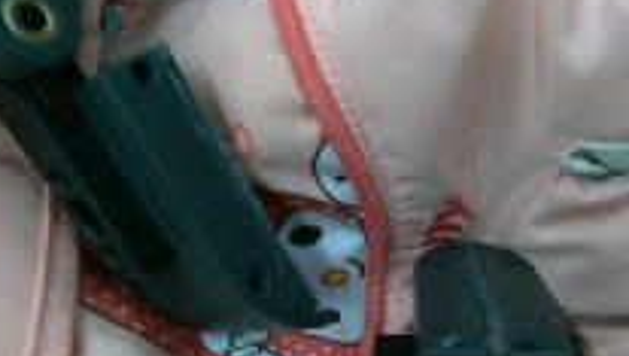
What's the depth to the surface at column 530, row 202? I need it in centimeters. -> 9.7 centimeters
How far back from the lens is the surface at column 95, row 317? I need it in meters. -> 0.114 meters
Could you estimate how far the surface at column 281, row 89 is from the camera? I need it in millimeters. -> 110 millimeters
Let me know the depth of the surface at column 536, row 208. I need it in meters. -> 0.097 meters
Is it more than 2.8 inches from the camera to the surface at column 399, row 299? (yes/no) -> Yes
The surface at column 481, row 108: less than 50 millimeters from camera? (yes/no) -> No
